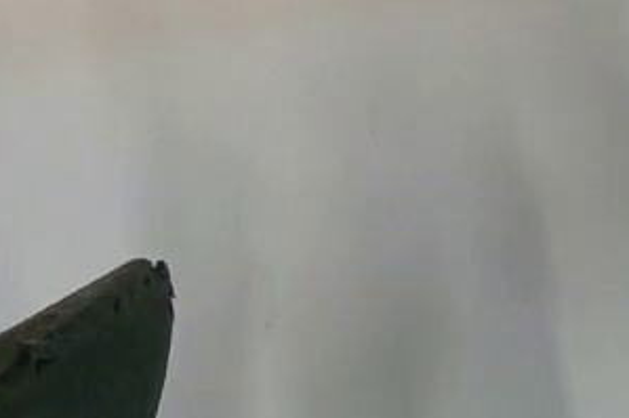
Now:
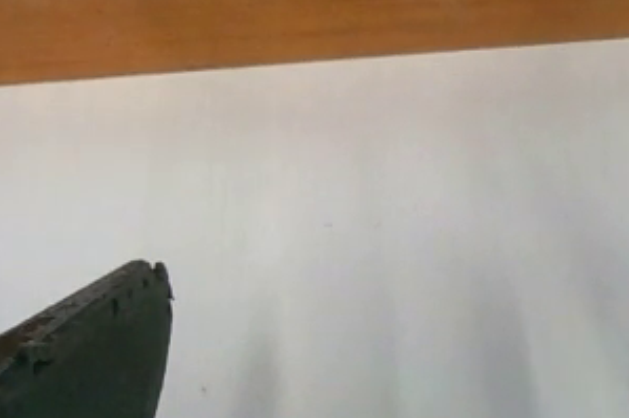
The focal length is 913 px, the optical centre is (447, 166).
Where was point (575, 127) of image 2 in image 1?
out of view
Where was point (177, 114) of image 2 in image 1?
[189, 12]
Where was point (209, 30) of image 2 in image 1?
out of view
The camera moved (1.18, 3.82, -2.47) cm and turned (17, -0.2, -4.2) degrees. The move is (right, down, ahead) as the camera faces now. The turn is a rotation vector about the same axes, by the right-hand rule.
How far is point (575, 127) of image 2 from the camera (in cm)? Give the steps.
Same point in image 1: out of view, so can't triangulate
Depth by eye ≈ 24.7 cm
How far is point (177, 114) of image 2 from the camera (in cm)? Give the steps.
Same point in image 1: (189, 12)
Lens distortion: small
With the camera's turn undone = (189, 12) rotated by (-17, 0.2, 4.2) degrees = (197, 266)
Shift in y = 266 - 114 = 152 px
Pixels from centre = 266 - 166 = 100 px
Depth = (focal length * move down - pixels from centre * move ahead) / shift = (913 * 3.82 - 100 * (-2.47)) / 152 = (3487.66 - (-247)) / 152 = 3734.66 / 152 = 24.6 cm
